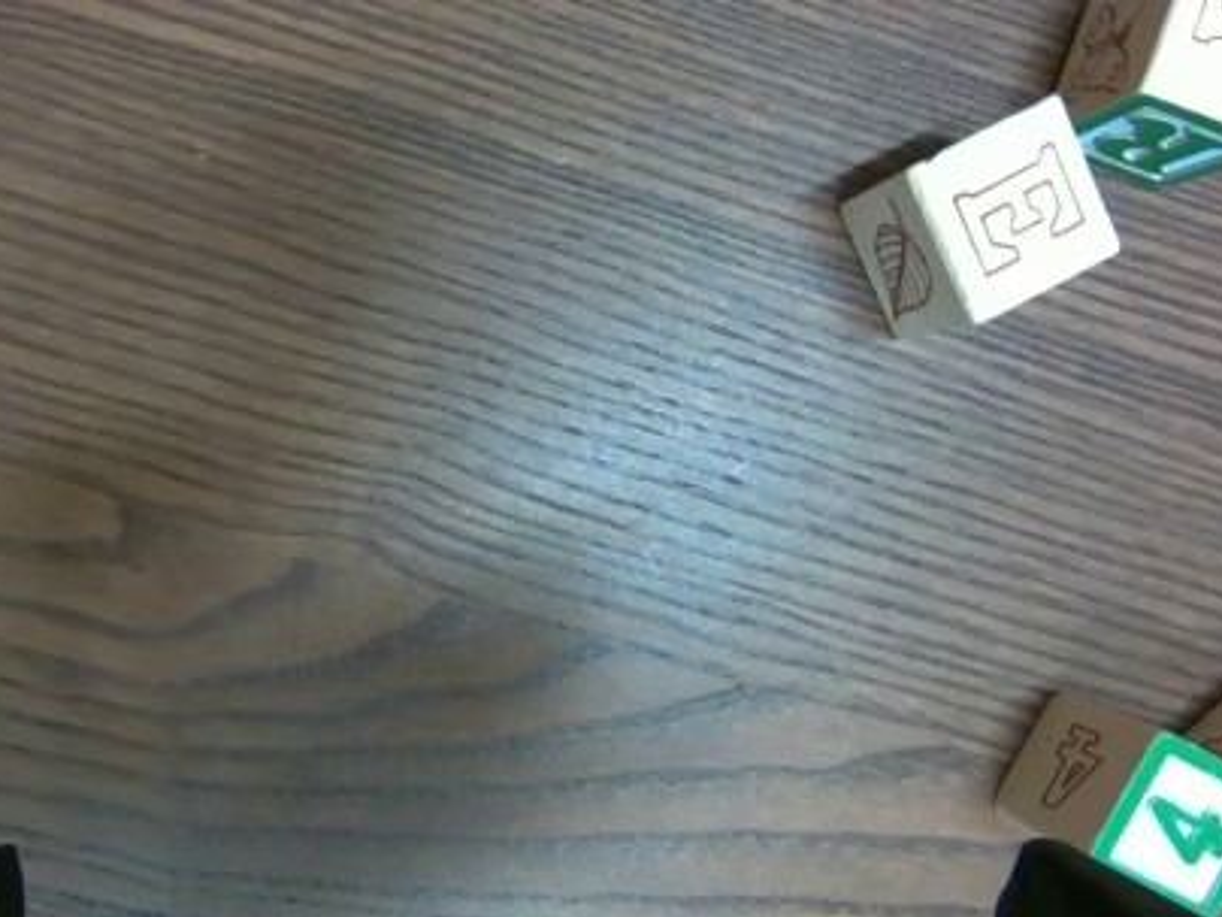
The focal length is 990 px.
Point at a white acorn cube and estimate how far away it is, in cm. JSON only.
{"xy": [981, 228], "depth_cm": 17.2}
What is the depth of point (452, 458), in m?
0.200
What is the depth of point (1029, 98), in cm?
20.1
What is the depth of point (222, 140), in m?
0.191
